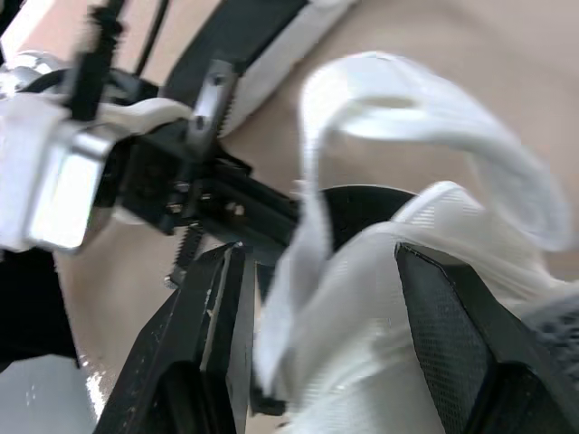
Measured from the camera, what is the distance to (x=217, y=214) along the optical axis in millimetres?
165

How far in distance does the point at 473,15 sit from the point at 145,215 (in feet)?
0.647

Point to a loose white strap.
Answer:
[315,194]

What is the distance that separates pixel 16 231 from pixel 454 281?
0.121 metres

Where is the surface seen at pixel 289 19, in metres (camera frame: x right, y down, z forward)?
(0.000, -0.128, 0.224)

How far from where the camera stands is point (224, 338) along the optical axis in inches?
2.51

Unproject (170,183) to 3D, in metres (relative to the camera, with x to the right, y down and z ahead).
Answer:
(-0.050, -0.016, 0.150)

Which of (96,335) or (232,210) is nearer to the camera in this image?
(232,210)

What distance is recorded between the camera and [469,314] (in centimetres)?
6.4

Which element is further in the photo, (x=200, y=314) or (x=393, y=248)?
(x=393, y=248)

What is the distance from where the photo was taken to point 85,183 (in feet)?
0.351

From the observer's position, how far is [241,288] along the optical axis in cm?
7.6

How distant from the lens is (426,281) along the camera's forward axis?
82 millimetres

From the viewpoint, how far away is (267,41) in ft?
0.741

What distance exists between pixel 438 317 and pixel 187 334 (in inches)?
2.05

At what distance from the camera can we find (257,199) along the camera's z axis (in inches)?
6.37

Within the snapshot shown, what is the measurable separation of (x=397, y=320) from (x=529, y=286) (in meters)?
0.037

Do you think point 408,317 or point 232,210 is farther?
point 232,210
